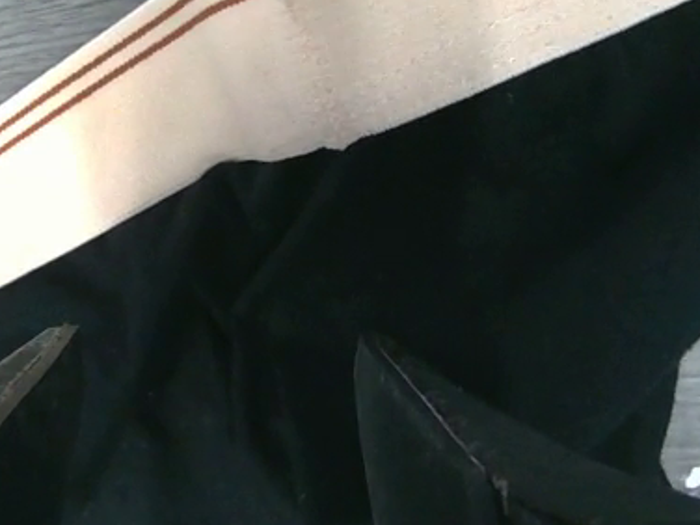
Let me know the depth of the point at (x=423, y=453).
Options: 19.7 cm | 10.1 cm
10.1 cm
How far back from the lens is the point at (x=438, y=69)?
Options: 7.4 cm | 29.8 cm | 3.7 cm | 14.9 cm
14.9 cm
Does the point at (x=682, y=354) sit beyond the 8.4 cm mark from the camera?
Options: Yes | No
Yes
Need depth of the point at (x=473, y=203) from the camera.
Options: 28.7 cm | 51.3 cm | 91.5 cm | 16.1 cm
16.1 cm
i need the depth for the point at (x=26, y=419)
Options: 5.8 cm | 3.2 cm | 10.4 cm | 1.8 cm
10.4 cm
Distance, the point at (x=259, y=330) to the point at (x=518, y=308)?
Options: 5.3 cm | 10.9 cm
5.3 cm
